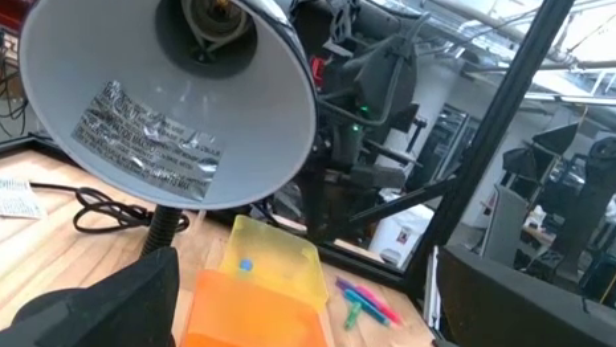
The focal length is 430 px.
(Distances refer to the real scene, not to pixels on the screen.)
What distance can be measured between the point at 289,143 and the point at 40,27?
0.12 m

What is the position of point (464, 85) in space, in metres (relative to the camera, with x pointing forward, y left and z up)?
(4.777, -1.661, 0.936)

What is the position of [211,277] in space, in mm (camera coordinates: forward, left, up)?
(411, 95, -102)

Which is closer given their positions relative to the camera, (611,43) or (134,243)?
(134,243)

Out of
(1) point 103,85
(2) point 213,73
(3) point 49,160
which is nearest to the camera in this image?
(1) point 103,85

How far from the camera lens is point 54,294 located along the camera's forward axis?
1.085 ft

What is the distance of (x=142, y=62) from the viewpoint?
0.800ft

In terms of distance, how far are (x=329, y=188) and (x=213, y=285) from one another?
180 mm

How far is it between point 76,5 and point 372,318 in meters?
0.59

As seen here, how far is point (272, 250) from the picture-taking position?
2.105ft

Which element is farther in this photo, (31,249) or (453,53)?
(453,53)

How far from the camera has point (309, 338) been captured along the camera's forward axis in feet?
1.35

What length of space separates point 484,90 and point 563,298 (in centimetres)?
511.8

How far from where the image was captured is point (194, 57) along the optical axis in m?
0.27

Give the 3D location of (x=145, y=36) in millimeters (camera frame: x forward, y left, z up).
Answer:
(238, 92, 77)

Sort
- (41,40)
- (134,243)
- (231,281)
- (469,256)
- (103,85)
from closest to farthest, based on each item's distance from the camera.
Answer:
1. (469,256)
2. (41,40)
3. (103,85)
4. (231,281)
5. (134,243)

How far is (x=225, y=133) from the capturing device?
0.25 m

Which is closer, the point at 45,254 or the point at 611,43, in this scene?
the point at 45,254

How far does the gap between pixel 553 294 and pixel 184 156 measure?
0.21m

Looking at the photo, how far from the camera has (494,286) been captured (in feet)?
0.28

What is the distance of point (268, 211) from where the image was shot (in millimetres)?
816

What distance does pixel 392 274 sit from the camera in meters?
0.86

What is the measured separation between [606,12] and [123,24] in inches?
185.66
